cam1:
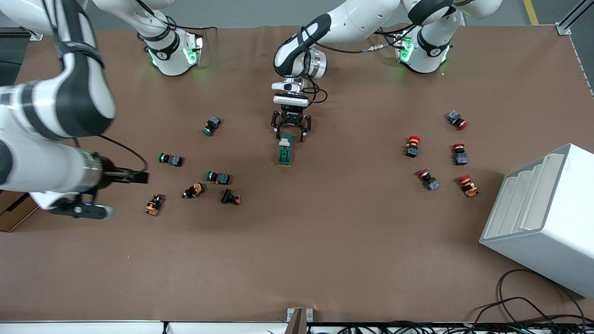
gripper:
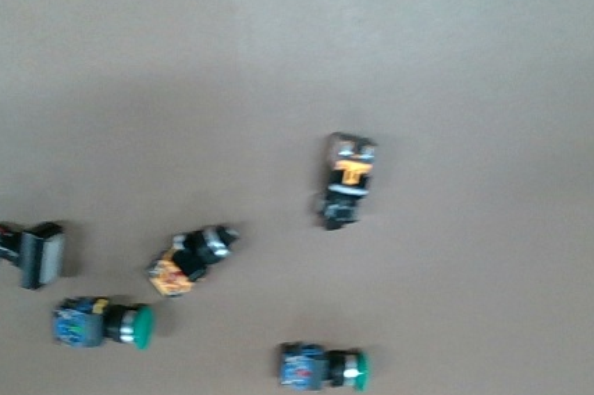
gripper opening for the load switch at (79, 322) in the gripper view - 0.038 m
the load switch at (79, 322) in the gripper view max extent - 0.083 m
